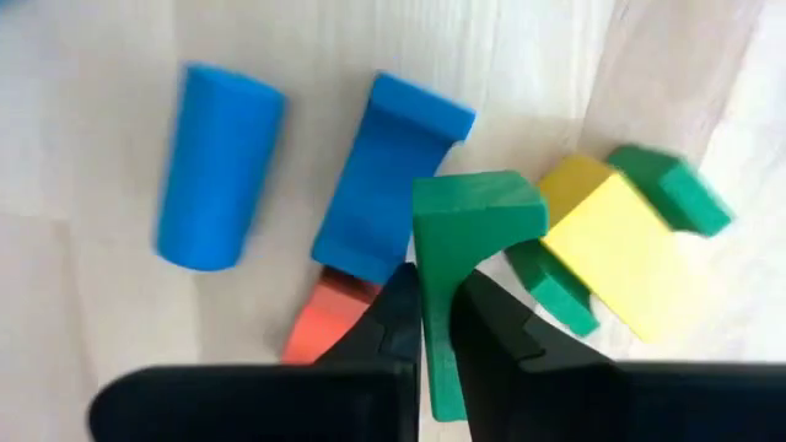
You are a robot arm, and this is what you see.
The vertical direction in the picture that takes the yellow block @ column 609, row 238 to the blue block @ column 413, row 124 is up.
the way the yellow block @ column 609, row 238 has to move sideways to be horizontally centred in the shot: left.
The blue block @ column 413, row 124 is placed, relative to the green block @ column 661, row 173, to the left in this shot.
